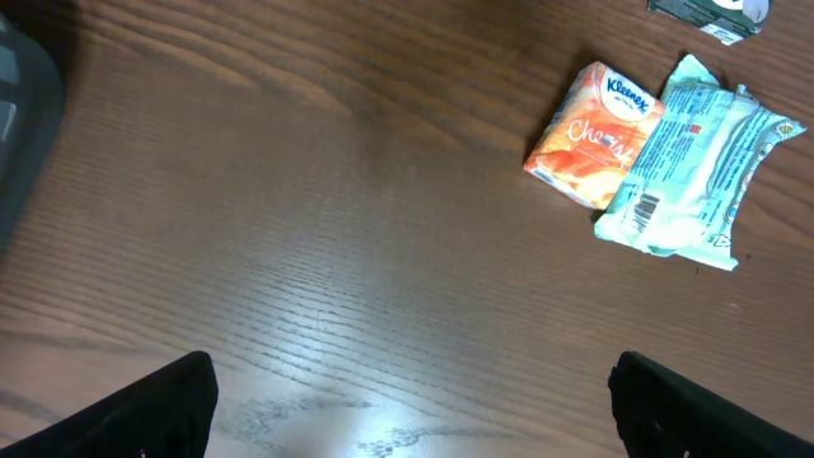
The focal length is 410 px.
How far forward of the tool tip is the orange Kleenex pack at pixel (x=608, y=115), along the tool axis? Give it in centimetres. 17
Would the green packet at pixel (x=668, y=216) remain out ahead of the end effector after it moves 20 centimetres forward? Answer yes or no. No.
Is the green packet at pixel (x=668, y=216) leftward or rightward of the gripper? right
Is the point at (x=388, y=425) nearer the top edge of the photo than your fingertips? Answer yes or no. No.
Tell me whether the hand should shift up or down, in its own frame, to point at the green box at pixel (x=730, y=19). up
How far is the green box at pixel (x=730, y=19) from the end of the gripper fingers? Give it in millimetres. 296
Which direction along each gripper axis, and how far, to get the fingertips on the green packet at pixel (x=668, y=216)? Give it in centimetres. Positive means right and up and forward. (16, -3, 16)
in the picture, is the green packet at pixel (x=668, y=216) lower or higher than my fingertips Higher.
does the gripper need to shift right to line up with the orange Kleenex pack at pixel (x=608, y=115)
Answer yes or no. Yes.
